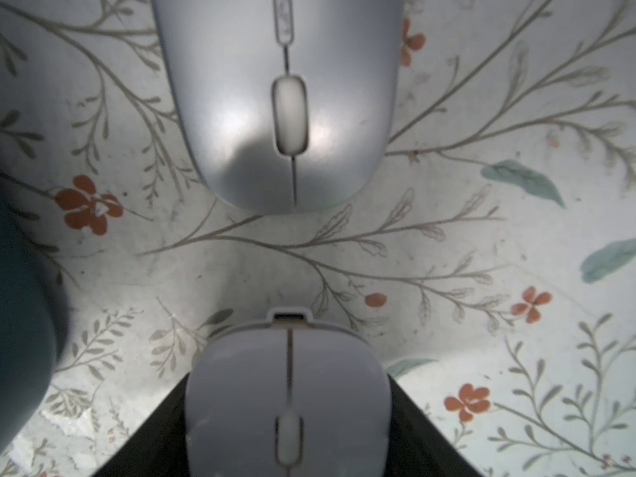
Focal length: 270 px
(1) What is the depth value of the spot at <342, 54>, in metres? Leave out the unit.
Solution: 0.060
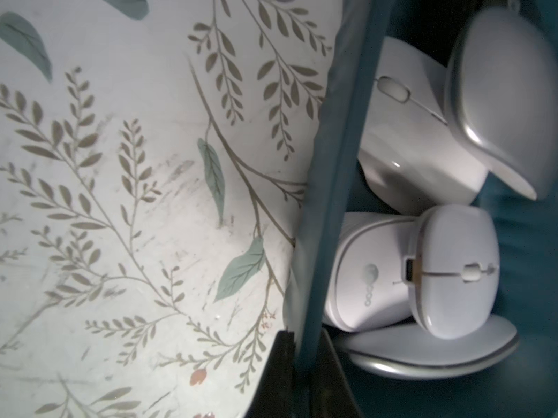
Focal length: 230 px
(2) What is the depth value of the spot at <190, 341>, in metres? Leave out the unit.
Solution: 0.132
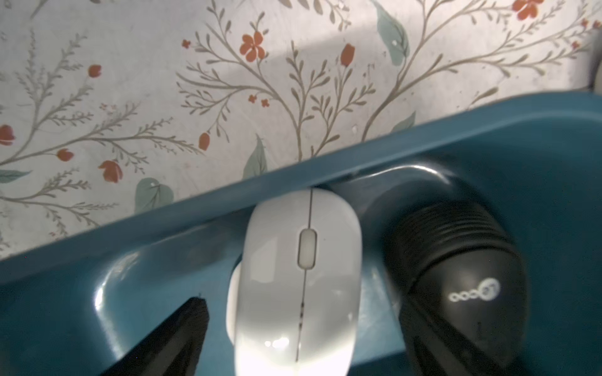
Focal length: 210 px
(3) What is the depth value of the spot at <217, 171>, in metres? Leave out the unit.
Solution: 0.114
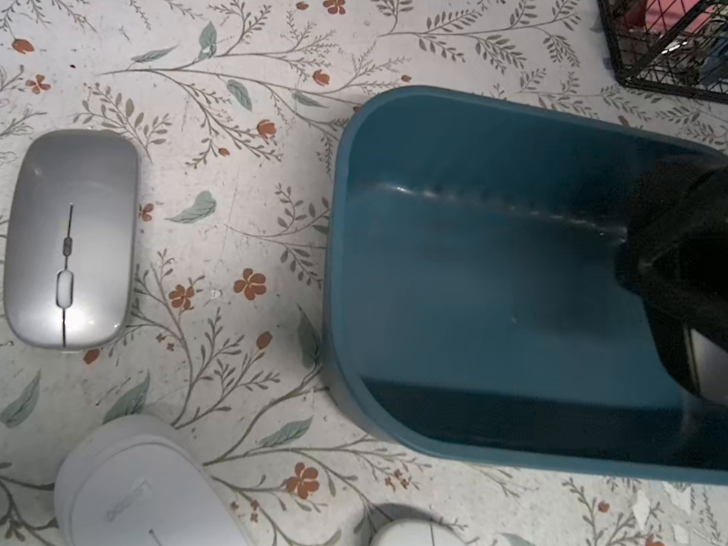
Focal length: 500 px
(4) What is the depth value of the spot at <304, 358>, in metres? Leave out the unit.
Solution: 0.256
